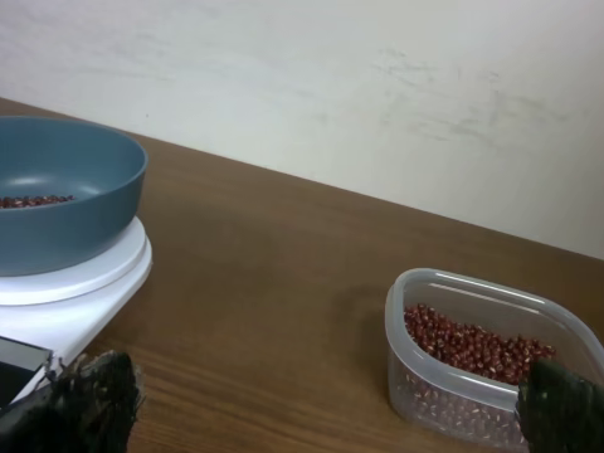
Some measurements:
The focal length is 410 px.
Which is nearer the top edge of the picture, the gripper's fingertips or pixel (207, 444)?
the gripper's fingertips
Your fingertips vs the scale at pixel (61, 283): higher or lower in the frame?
lower
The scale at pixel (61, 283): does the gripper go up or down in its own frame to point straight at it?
down
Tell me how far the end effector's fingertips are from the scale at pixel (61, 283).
26.9 cm
